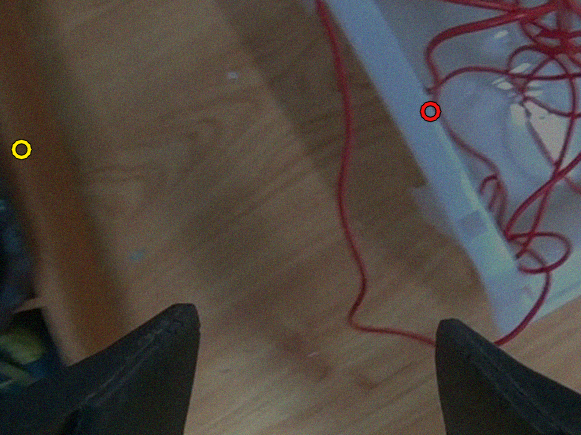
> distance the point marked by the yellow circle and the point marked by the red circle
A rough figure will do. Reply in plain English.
About 5 inches, straight-line.
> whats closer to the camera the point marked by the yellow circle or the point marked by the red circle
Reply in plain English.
That would be the point marked by the red circle.
